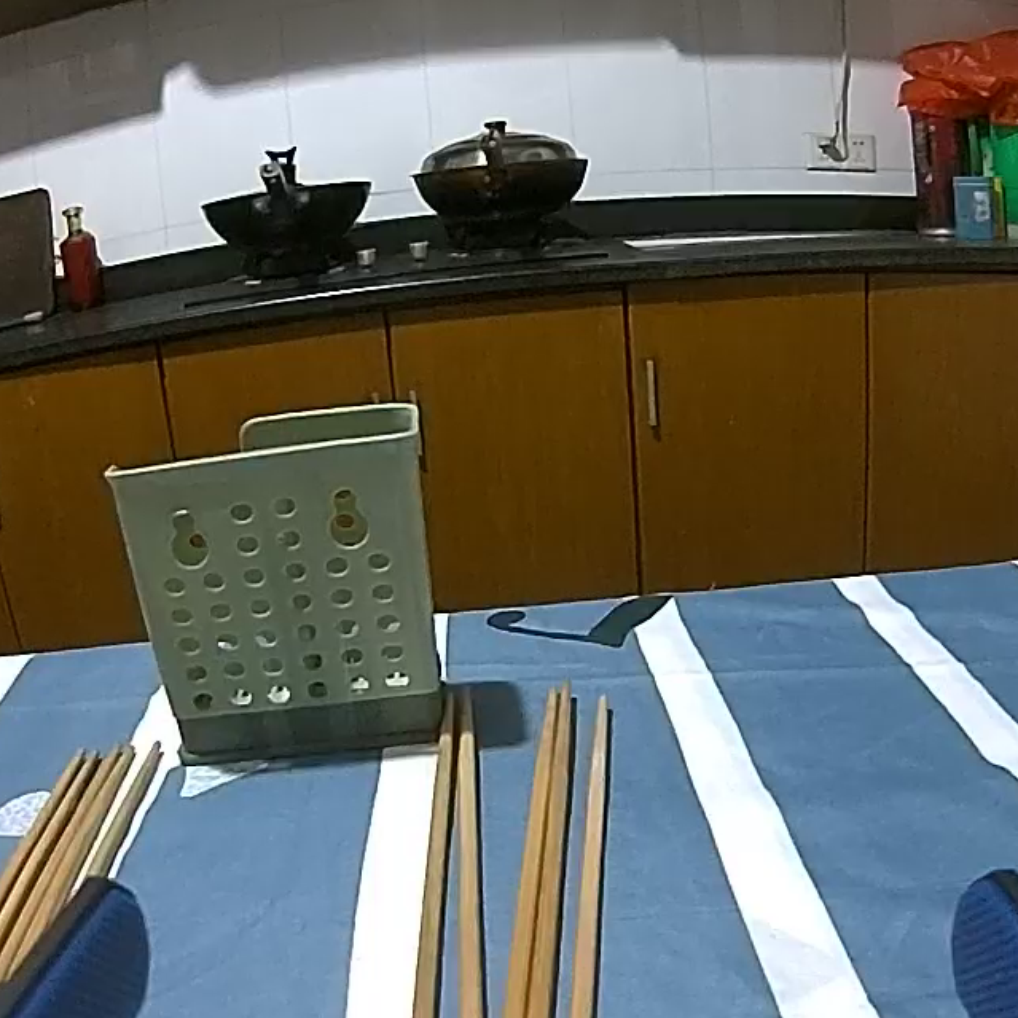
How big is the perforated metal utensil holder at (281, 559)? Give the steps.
True size ≈ 15.8 cm
Opposite edges: (259, 417), (293, 753)
Size in pixels = √((293 − 259)² + (753 − 417)²) = 338 px
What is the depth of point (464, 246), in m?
1.737
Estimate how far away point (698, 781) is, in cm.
40.1
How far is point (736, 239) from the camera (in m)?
1.827
